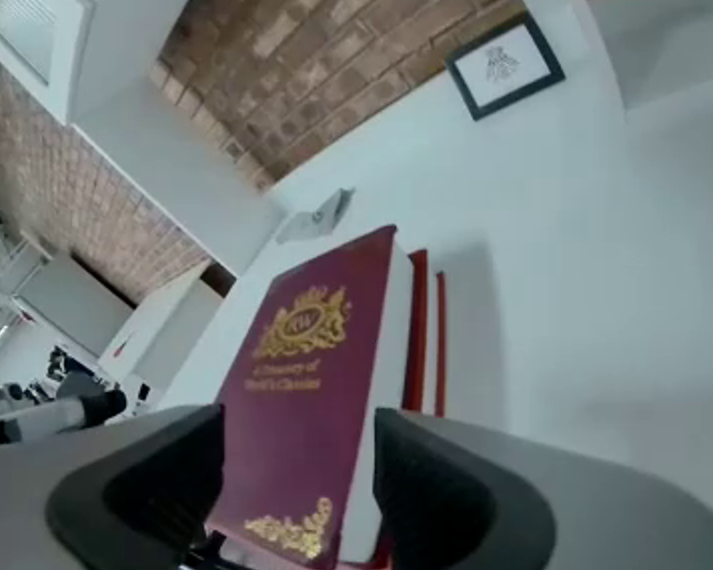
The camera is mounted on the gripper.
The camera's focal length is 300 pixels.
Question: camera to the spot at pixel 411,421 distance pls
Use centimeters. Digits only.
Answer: 9.9

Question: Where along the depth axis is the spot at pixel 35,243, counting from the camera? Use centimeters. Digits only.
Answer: 188.1

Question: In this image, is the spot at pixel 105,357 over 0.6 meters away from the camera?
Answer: Yes.

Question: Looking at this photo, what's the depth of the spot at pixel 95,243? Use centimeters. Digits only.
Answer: 149.7

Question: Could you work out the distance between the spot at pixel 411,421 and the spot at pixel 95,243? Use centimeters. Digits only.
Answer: 221.0

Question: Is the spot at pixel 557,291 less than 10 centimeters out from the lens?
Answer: No.

